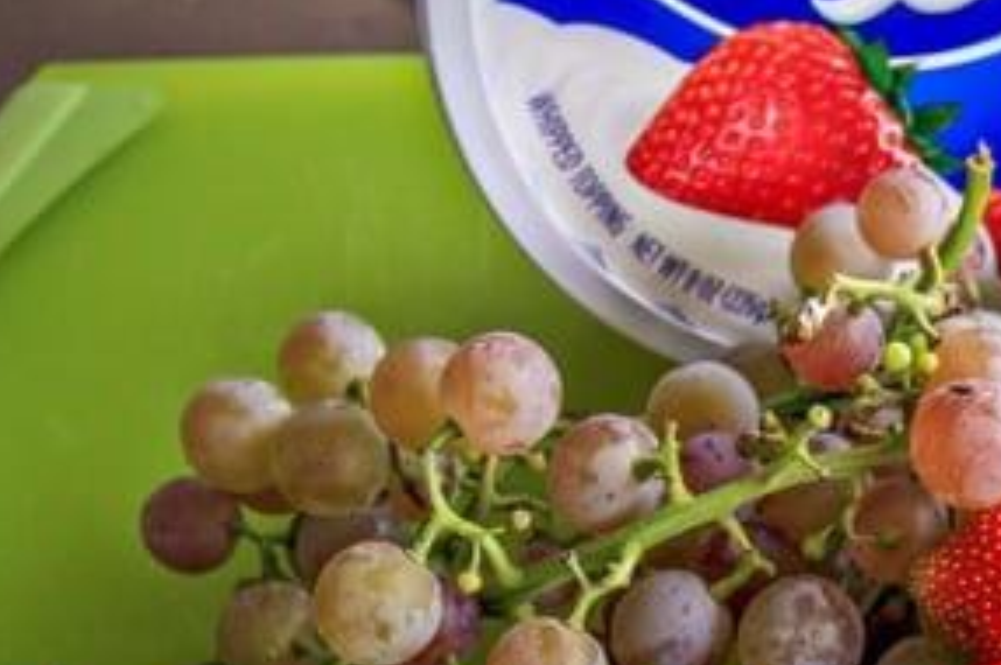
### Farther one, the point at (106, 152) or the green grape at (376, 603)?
point at (106, 152)

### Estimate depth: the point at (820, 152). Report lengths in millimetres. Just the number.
658

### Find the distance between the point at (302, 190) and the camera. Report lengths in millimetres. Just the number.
725

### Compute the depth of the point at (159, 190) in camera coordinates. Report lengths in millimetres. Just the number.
724

